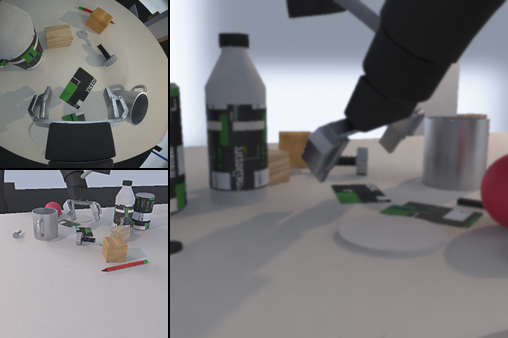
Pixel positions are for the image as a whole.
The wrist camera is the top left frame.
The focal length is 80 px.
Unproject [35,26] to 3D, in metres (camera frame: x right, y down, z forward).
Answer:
(-0.121, -0.155, 0.155)

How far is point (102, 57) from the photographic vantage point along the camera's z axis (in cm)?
21.3

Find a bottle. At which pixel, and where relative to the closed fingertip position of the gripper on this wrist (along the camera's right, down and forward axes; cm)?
[9, 34], offset (-5.0, -5.5, -11.2)

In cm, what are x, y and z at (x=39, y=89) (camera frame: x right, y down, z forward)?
(-9.6, 1.1, 16.5)

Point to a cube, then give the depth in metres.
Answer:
(98, 20), 0.161 metres

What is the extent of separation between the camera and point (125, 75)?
0.785ft

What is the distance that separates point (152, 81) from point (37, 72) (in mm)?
453

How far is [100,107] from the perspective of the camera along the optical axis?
21.1cm

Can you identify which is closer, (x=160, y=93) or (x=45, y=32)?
(x=45, y=32)

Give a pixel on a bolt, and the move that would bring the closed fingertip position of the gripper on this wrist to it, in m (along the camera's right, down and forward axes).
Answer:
(107, 56), offset (0.069, -0.079, 0.039)

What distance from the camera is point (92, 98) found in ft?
0.668

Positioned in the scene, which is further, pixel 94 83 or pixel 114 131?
pixel 114 131

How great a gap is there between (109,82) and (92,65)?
0.209ft

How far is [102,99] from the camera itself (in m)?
0.213

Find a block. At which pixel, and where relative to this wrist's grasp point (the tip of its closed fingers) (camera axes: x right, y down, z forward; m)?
(58, 36), offset (-0.037, -0.106, -0.012)

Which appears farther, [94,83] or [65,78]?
[94,83]

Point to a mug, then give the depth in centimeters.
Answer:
(138, 105), 19.4 centimeters

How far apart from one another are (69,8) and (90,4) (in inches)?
3.60

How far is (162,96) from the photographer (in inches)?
14.26

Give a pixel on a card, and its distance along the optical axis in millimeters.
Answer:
[78,88], 191 millimeters

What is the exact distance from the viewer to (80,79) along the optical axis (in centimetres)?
19.3

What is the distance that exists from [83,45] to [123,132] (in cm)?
31.2

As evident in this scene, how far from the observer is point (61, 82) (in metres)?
0.180
